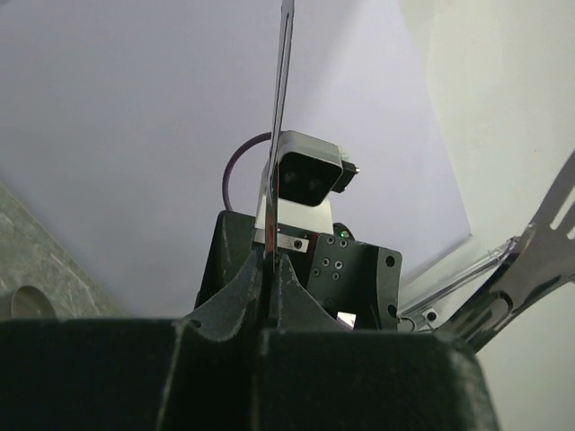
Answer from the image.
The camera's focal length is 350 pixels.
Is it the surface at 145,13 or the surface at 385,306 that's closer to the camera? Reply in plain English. Between the surface at 145,13 and the surface at 385,306, the one that comes first in depth is the surface at 385,306.
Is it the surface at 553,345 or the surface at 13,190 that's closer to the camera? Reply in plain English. Between the surface at 553,345 and the surface at 13,190, the one that comes first in depth is the surface at 13,190.
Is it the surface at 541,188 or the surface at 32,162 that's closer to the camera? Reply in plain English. Between the surface at 541,188 and the surface at 32,162, the one that comes first in depth is the surface at 32,162.
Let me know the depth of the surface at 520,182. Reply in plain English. The image puts the surface at 520,182 at a depth of 1039 millimeters.
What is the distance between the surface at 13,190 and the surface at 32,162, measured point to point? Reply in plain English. In the real scene, the surface at 13,190 and the surface at 32,162 are separated by 66 millimeters, point to point.
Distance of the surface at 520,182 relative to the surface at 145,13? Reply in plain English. The surface at 145,13 and the surface at 520,182 are 1074 millimeters apart.
